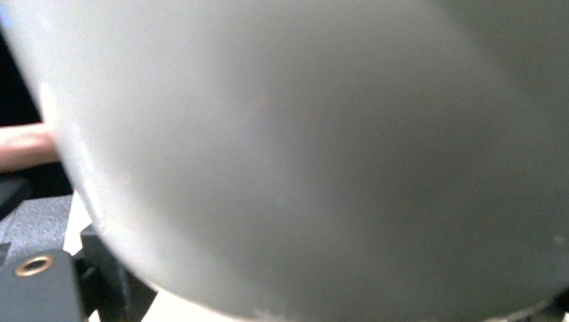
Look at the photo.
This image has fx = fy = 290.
<question>How much distance separates the camera from the point at [22, 189]? Reply in plain English.</question>
<answer>The camera is separated from the point at [22, 189] by 33.7 cm.</answer>
<question>how far between the point at [19, 171] and the point at [22, 189]
Reply in plain English.</question>
<answer>The straight-line distance between the point at [19, 171] and the point at [22, 189] is 3.2 cm.</answer>
<question>Checking: how far is the point at [19, 171] from my camera right now? Reply in plain English.</question>
<answer>Measured from the camera, the point at [19, 171] is 35.3 cm away.</answer>
<question>What's the range from the camera to the point at [19, 175]? Reply in plain English.</question>
<answer>In camera coordinates, the point at [19, 175] has a depth of 34.9 cm.</answer>
